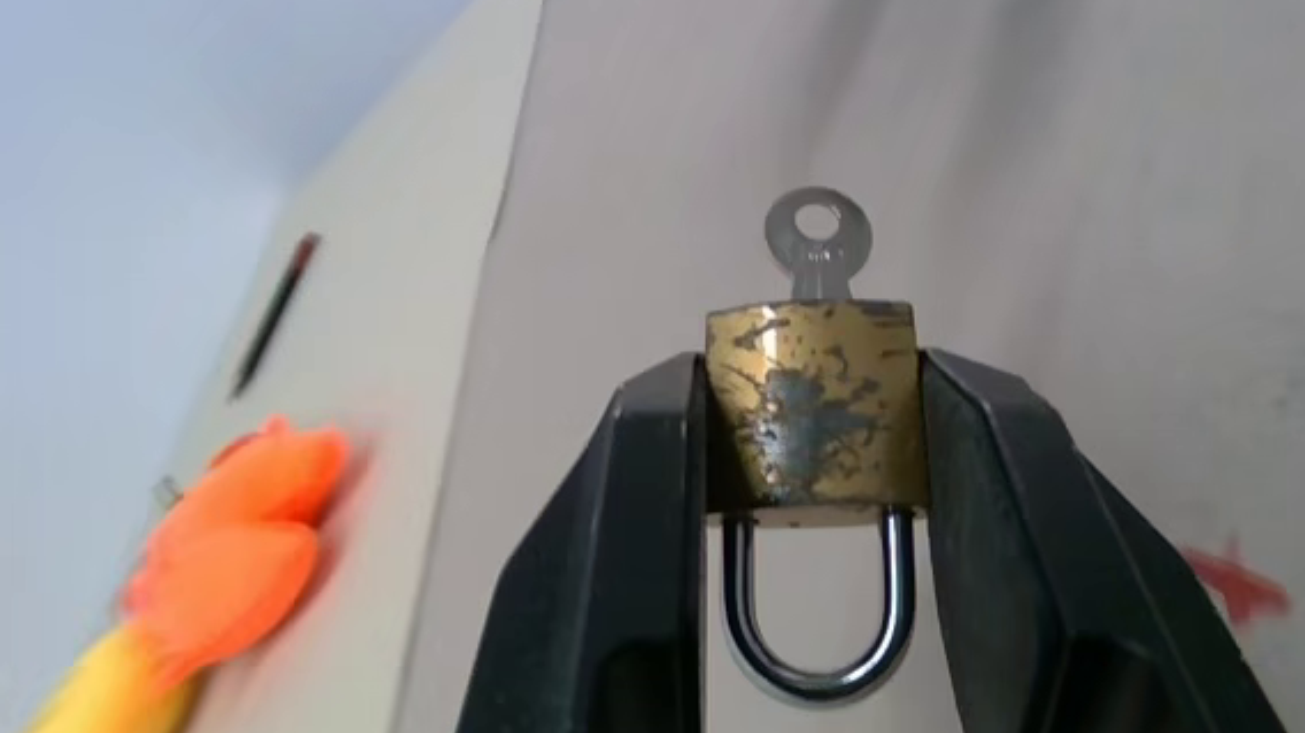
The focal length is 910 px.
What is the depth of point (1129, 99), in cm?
16.7
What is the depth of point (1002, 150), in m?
0.18
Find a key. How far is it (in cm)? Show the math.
Location: (814, 253)
Edges: (768, 243), (871, 243)
Apparent span = 871 - 768 = 103 px
True span ~ 1.1 cm
Depth = focal length * true span / apparent span = 910 * 1.1 / 103 = 9.7 cm
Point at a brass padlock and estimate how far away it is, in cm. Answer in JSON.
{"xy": [809, 407], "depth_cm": 8.7}
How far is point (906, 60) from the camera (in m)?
0.22
